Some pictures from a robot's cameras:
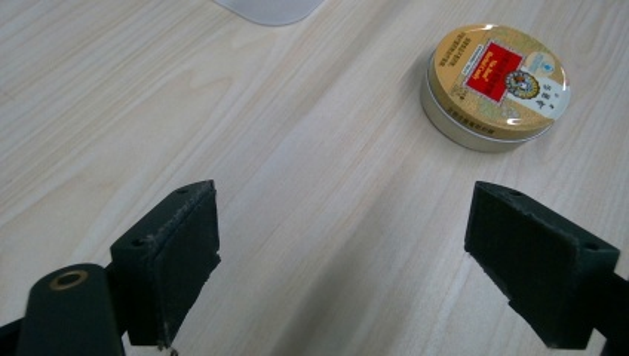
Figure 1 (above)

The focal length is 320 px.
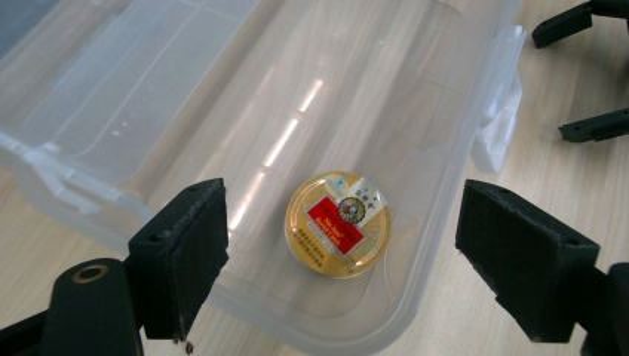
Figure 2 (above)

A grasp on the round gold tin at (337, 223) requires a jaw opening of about 7 cm.
